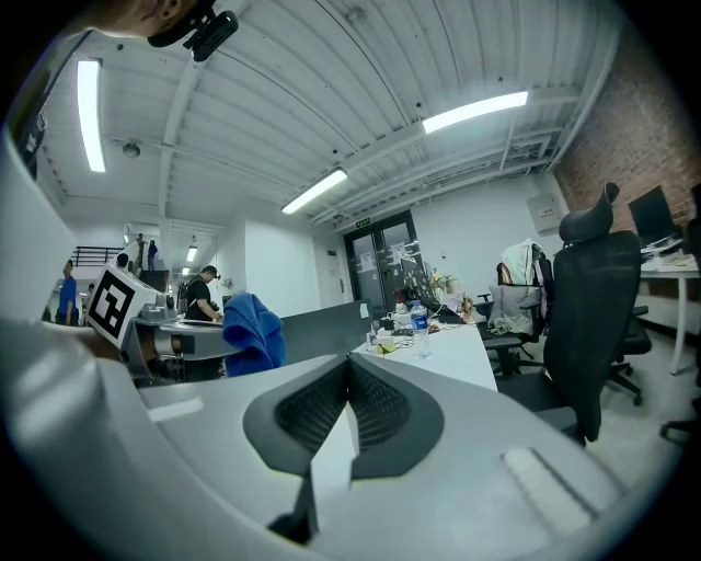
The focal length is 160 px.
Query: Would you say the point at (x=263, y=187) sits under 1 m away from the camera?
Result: No.
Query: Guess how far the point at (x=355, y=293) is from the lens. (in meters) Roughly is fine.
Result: 4.3 m.
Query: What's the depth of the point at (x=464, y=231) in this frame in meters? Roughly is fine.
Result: 2.8 m.
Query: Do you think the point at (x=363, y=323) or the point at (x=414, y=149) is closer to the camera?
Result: The point at (x=363, y=323).
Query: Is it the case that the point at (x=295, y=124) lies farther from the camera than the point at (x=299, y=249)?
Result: No.
